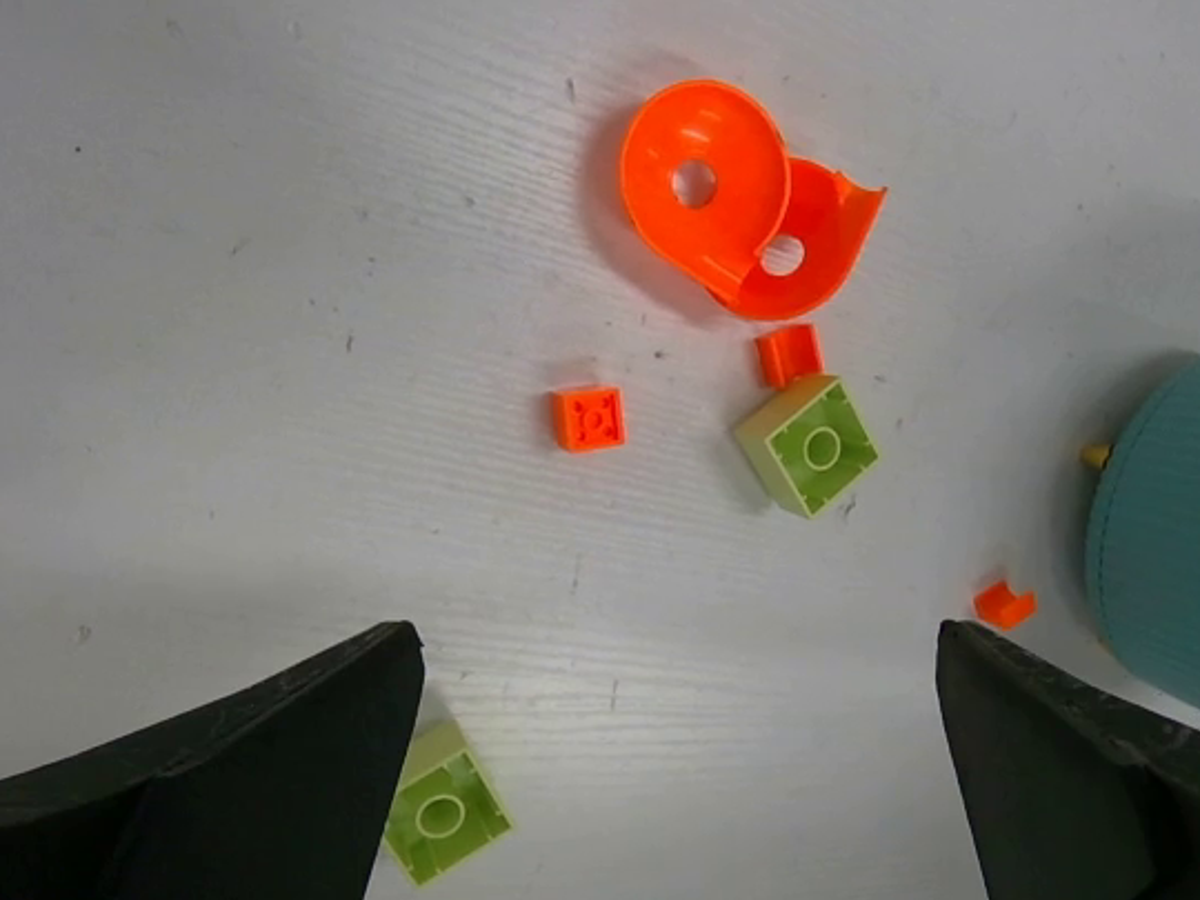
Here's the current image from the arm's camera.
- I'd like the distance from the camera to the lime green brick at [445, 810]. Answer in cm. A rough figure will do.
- roughly 24 centimetres
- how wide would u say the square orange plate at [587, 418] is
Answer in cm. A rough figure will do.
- roughly 2 centimetres
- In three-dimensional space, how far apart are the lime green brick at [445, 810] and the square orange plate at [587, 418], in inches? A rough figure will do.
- roughly 5 inches
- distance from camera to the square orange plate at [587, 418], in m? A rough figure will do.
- roughly 0.24 metres
